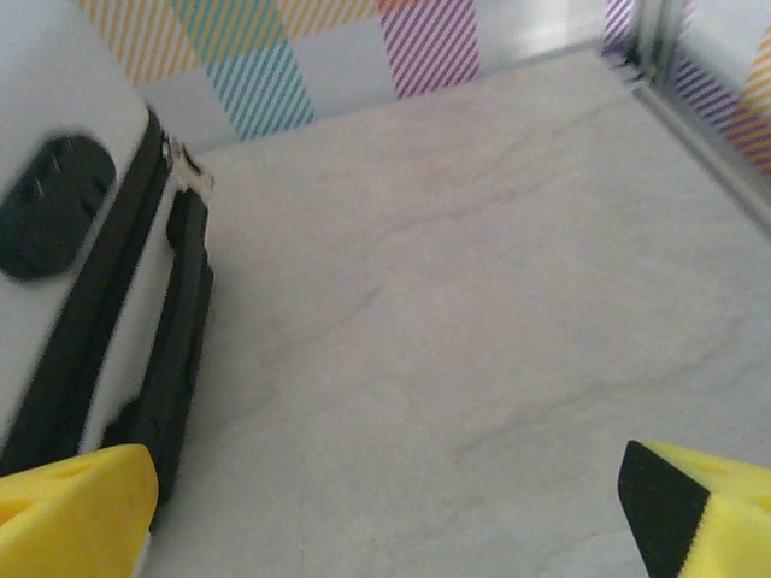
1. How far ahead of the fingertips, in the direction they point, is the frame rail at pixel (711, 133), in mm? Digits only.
332
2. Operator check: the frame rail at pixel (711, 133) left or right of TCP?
right
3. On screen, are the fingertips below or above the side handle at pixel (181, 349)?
Below.
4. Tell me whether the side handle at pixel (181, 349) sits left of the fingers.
Yes.
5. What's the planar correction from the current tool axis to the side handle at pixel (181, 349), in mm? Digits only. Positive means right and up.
(-108, -67)
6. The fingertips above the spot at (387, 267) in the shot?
No.
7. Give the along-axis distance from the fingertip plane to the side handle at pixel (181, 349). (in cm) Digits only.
14.4
